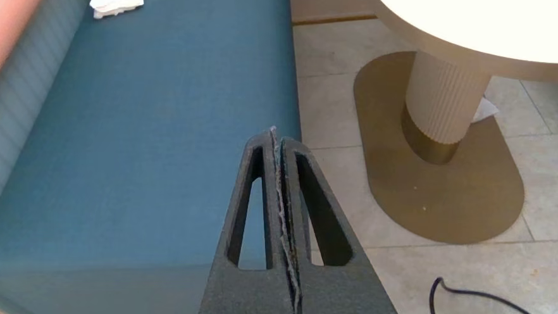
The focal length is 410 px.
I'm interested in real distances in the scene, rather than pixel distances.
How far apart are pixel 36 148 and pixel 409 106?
934 mm

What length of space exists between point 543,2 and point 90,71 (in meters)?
0.808

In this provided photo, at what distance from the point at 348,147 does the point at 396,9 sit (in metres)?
0.793

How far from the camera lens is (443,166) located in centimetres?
113.7

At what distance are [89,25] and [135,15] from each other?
11.8 centimetres

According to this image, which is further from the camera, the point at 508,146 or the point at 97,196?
the point at 508,146

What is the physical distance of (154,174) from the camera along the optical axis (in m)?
0.679

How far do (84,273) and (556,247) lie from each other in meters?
1.010

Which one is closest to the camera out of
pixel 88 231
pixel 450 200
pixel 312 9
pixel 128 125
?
pixel 88 231

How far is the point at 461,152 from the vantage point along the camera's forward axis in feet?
3.815

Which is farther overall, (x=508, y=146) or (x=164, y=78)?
(x=508, y=146)

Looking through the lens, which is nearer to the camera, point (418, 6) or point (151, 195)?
point (418, 6)

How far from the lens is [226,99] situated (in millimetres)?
782

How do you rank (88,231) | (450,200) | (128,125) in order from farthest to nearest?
1. (450,200)
2. (128,125)
3. (88,231)

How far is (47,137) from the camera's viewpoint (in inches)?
29.72

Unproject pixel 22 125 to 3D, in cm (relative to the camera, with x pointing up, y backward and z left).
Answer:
(6.3, -76.3, 50.7)

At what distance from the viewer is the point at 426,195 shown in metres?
1.087

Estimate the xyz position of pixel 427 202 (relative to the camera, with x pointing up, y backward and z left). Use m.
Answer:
(-0.116, -1.074, -0.367)

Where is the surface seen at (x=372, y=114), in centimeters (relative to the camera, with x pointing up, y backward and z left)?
(12.6, -126.0, -27.3)

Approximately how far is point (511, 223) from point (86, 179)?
95.6cm

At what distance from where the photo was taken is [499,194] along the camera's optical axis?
42.62 inches

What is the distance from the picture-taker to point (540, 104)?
1252 mm

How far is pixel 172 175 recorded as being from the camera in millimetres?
674
